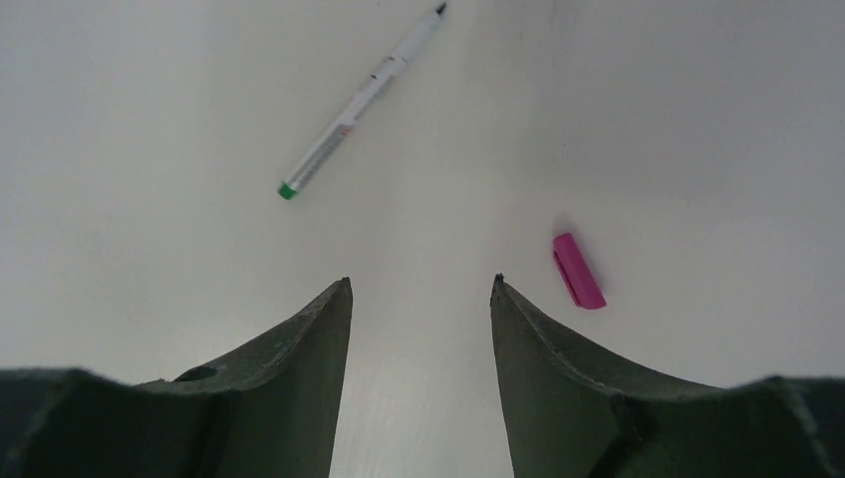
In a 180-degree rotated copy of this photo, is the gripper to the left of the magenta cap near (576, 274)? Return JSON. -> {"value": "no"}
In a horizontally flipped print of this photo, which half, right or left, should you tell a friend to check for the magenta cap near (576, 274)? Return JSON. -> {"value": "left"}
